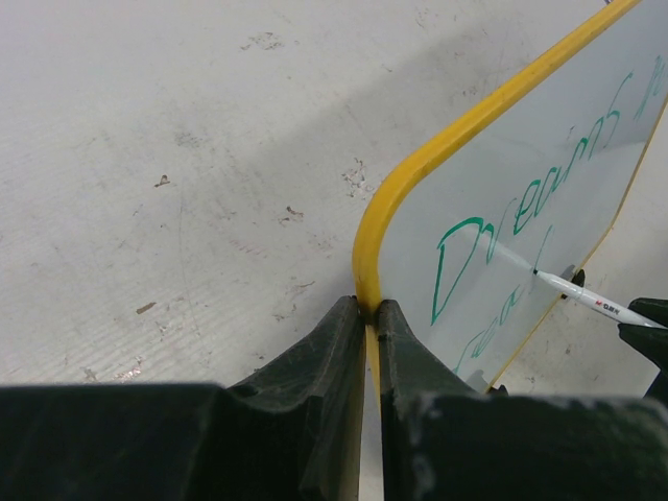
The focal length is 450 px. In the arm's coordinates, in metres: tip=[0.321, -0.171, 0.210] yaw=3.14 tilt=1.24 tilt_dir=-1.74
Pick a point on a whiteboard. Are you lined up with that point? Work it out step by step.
Whiteboard: pixel (395, 198)
Going straight down, the gripper lands at: (260, 358)
Offset right in the image ≈ -0.008 m (measured in the arm's xy plane; from this camera angle, the point appears right of the landing spot)
Offset up in the image ≈ 0.023 m
Image right, in the arm's axes = (cos(yaw), sin(yaw)) = (cos(3.14), sin(3.14)) = (-1.000, 0.002)
Image up, in the arm's axes = (-sin(yaw), cos(yaw)) = (-0.002, -1.000)
Move = offset right × image right + offset up × image up = -0.008 × (-1.000, 0.002) + 0.023 × (-0.002, -1.000) = (0.008, -0.023) m
New position = tip + move = (0.321, -0.171) + (0.008, -0.023) = (0.329, -0.194) m
Length of the move = √(0.008² + (-0.023)²) = 0.024 m
Lined up (within 0.02 m)? 0.024 ≥ 0.02, so no
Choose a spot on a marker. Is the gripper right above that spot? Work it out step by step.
Marker: pixel (593, 301)
Going straight down, the gripper lands at: (260, 358)
Offset right in the image ≈ 0.175 m
Offset up in the image ≈ 0.032 m
Image right, in the arm's axes = (cos(yaw), sin(yaw)) = (cos(3.14), sin(3.14)) = (-1.000, 0.002)
Image up, in the arm's axes = (-sin(yaw), cos(yaw)) = (-0.002, -1.000)
Move = offset right × image right + offset up × image up = 0.175 × (-1.000, 0.002) + 0.032 × (-0.002, -1.000) = (-0.175, -0.032) m
New position = tip + move = (0.321, -0.171) + (-0.175, -0.032) = (0.146, -0.203) m
Length of the move = √((-0.175)² + (-0.032)²) = 0.178 m
Lined up (within 0.02 m)? 0.178 ≥ 0.02, so no
